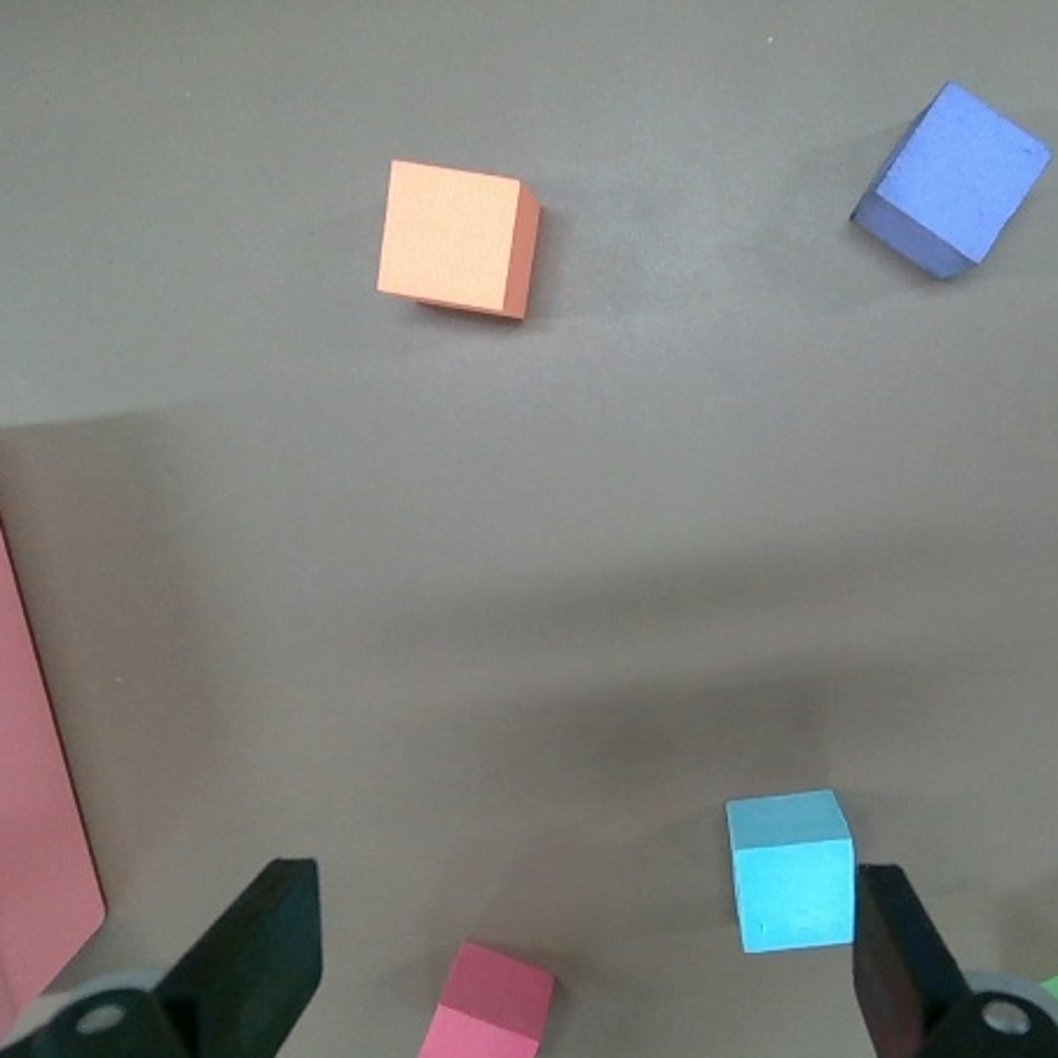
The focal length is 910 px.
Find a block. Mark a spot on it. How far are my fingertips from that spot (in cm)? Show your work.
Where the fingertips would meet: at (591, 884), depth ≈ 16.4 cm
Block: at (956, 179), depth ≈ 41.0 cm
Ahead = object depth − fingertip depth = 41.0 − 16.4 = 24.6 cm
Right of the fingertips ≈ 15.0 cm
Down from the fingertips ≈ -22.7 cm
Distance = √(ahead² + right² + down²) = √(24.6² + 15.0² + (-22.7)²) = 36.7 cm
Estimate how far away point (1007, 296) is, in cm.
47.6
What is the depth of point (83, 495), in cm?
50.5
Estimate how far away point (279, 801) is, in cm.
53.3
